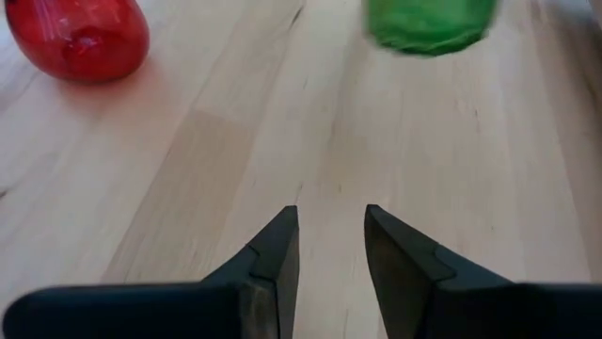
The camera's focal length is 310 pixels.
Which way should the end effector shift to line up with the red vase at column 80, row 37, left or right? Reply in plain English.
The answer is left.

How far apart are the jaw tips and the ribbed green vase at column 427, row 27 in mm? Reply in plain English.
About 259 millimeters straight-line.

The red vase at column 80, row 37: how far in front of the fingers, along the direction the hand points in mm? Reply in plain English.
Roughly 91 millimeters.

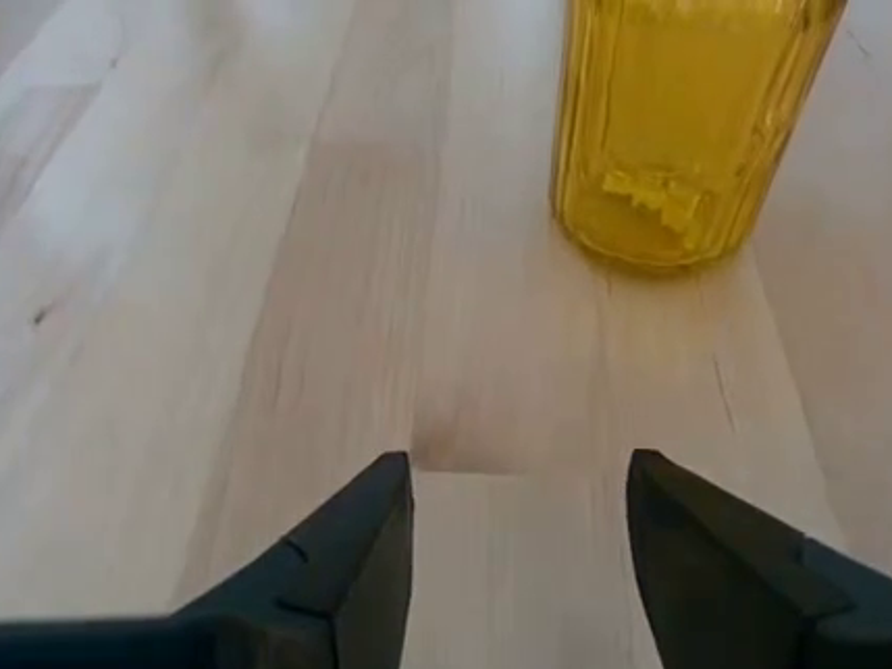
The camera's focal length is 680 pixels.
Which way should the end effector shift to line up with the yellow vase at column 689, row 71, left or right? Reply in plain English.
The answer is right.

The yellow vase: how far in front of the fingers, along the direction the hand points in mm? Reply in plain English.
Roughly 67 millimeters.

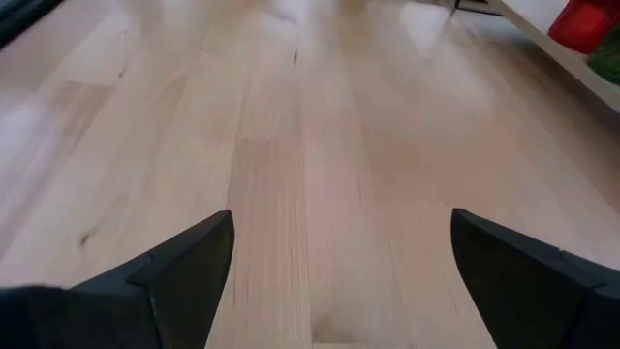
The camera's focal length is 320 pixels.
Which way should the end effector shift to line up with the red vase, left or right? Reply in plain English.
The answer is right.

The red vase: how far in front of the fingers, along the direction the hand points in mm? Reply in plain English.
Roughly 254 millimeters.

